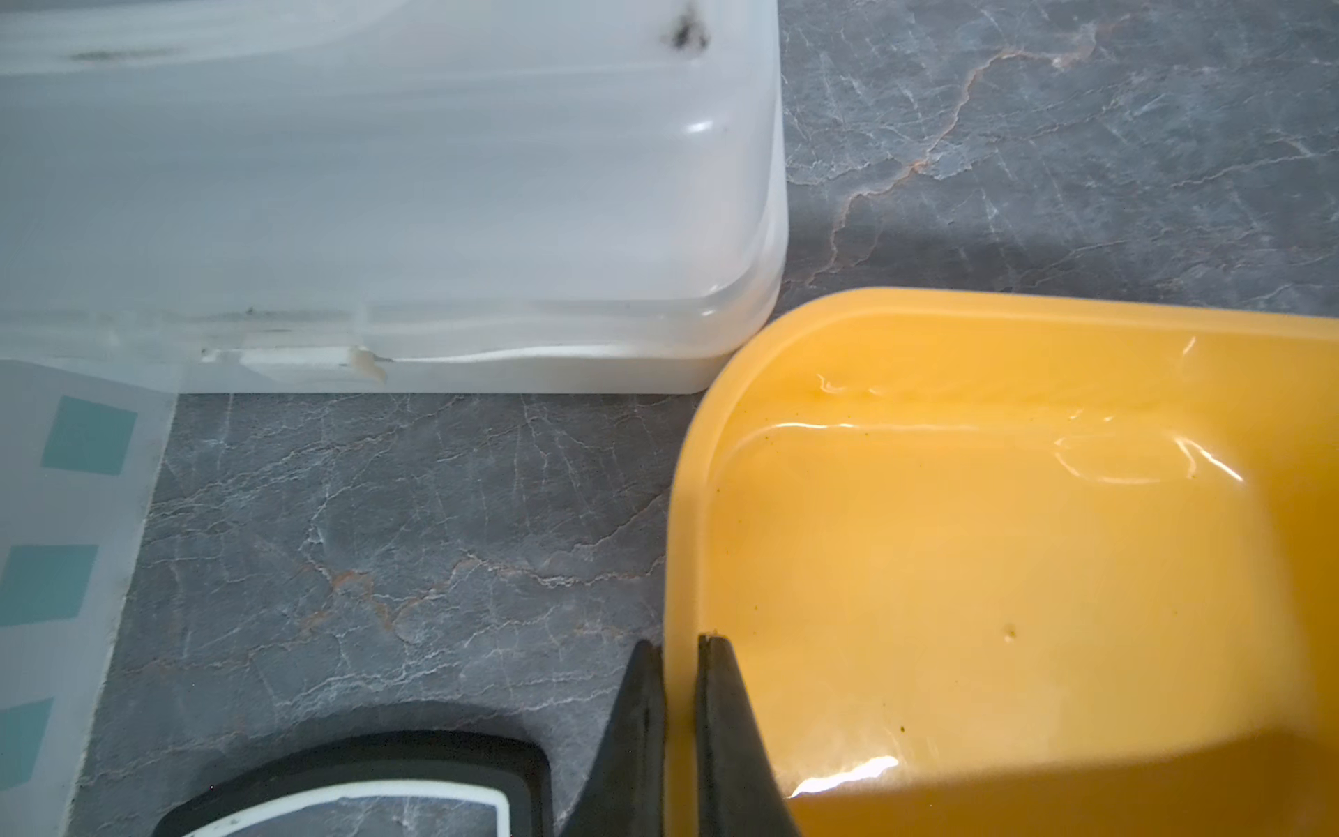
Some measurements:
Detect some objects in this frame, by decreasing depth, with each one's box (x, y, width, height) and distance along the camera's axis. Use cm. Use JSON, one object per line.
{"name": "black and white object", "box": [153, 732, 400, 105], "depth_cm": 15.7}
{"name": "clear plastic container", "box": [0, 0, 787, 392], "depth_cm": 8.9}

